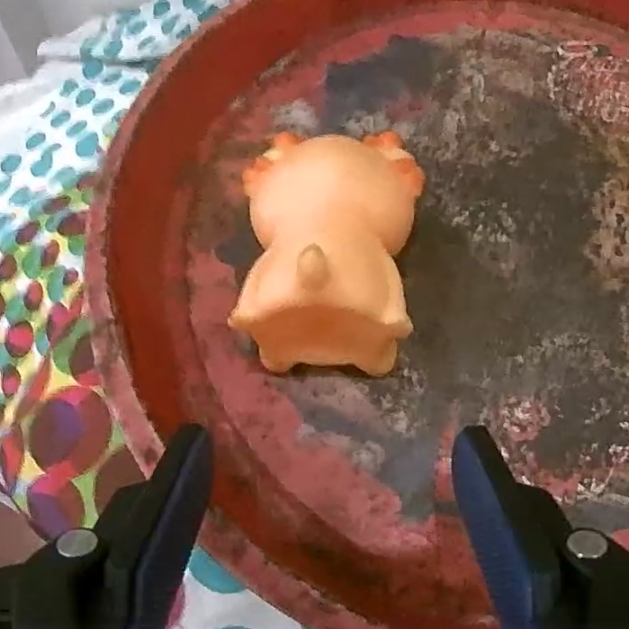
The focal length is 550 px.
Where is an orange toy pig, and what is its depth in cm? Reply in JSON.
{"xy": [332, 204], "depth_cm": 15.9}
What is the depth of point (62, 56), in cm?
54.1
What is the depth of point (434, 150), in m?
0.22
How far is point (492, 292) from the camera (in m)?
0.18
